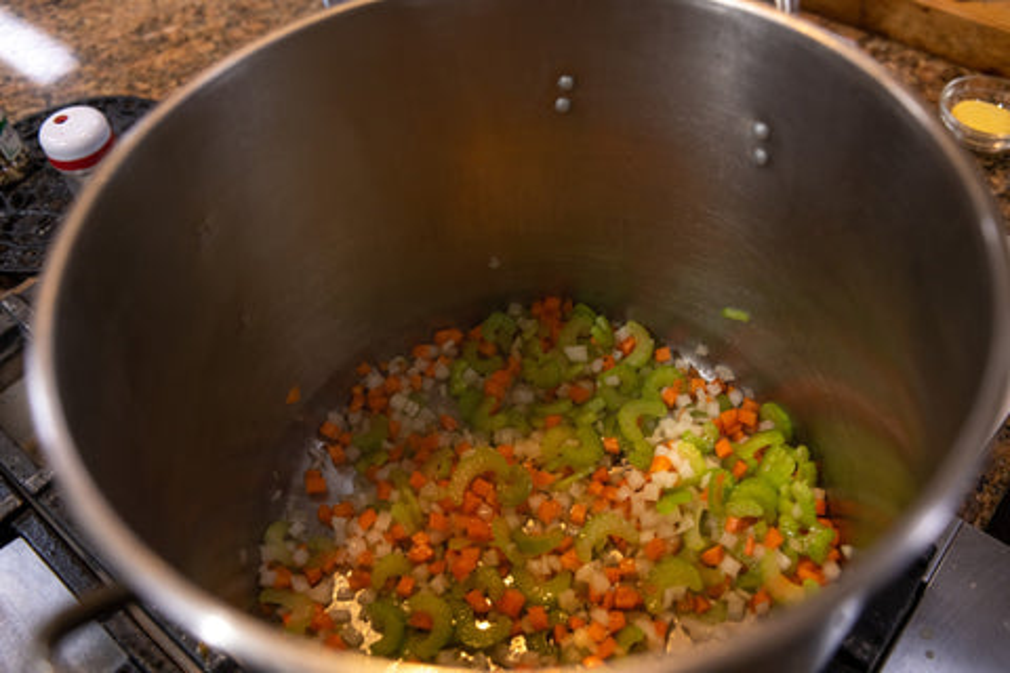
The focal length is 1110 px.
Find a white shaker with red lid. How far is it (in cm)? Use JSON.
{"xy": [76, 141], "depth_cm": 73.2}
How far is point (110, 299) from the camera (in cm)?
59.4
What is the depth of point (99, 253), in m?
0.58
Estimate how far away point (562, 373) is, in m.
0.83
